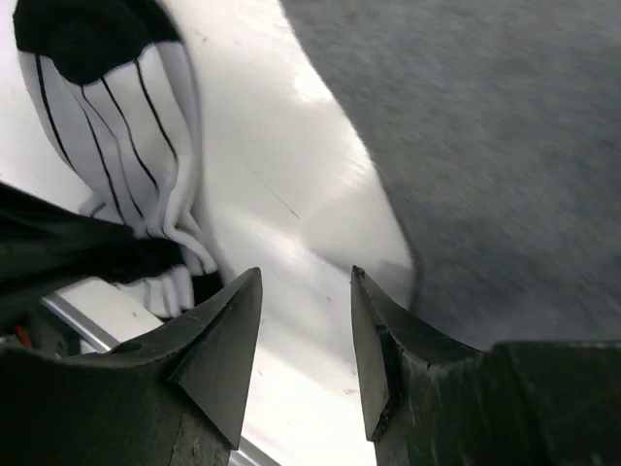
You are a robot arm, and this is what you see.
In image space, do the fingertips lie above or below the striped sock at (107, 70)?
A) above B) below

B) below

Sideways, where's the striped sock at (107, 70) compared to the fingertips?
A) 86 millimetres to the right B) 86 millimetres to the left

B) 86 millimetres to the left

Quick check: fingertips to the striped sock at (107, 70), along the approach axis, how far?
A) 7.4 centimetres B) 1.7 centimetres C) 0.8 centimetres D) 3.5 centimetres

A) 7.4 centimetres

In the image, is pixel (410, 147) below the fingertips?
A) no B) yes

A) no

